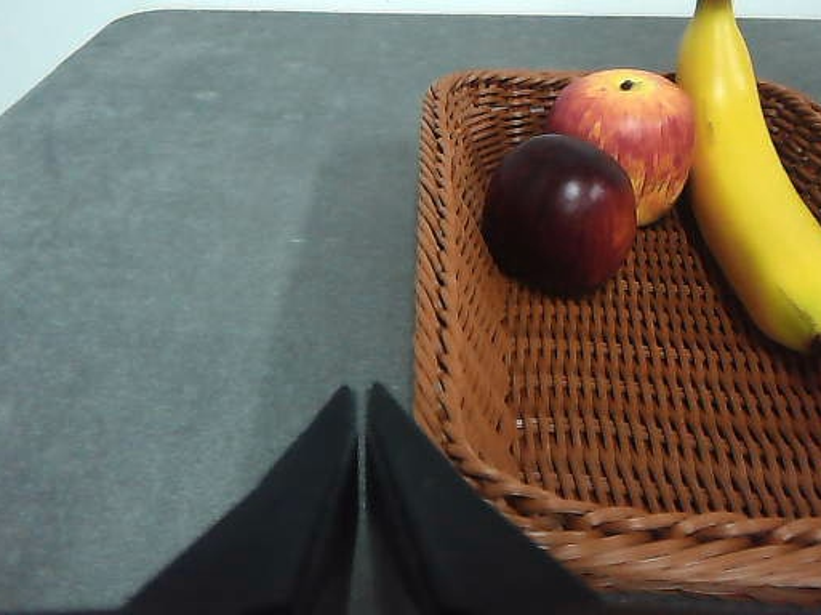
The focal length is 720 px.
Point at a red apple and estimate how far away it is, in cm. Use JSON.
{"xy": [624, 130], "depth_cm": 32.5}
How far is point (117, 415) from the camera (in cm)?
27.0
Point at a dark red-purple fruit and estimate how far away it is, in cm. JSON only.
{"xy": [560, 212], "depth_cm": 29.0}
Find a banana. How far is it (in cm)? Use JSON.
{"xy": [752, 191], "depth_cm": 31.6}
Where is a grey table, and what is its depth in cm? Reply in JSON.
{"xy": [127, 309], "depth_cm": 32.1}
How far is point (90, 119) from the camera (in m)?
0.491
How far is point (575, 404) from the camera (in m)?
0.265
